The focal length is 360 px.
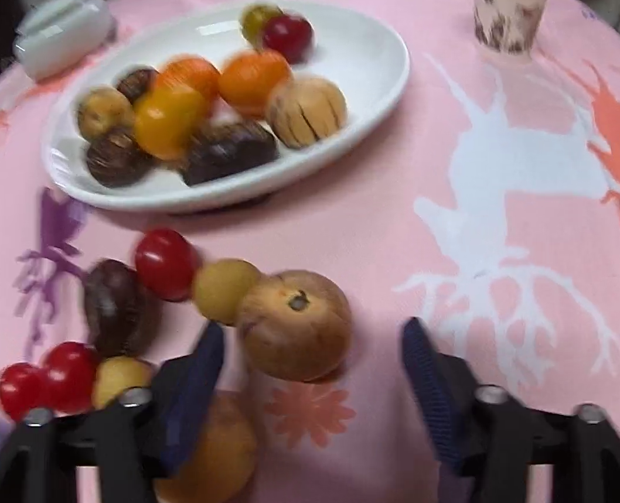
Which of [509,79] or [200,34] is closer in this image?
[509,79]

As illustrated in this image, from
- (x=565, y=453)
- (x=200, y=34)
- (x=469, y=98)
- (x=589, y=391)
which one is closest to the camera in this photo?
(x=565, y=453)

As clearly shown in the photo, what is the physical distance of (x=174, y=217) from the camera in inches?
7.03

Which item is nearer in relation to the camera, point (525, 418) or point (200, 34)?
point (525, 418)

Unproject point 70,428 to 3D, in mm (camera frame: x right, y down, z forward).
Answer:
(-60, 45, 68)

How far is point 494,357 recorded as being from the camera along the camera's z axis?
0.407ft

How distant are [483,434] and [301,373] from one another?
0.064 metres

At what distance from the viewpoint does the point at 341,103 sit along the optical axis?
170mm

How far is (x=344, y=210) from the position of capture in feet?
0.565

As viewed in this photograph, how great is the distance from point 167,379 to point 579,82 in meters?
0.335

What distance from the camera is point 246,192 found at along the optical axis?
15.3 centimetres

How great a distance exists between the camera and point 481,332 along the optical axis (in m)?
0.131

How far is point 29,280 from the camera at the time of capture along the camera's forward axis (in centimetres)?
16.7

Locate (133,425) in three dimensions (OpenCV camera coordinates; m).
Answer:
(-0.040, 0.040, 0.067)

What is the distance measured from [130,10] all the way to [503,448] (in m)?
0.585

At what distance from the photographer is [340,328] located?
4.63 inches

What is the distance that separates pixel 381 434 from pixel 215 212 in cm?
12.9
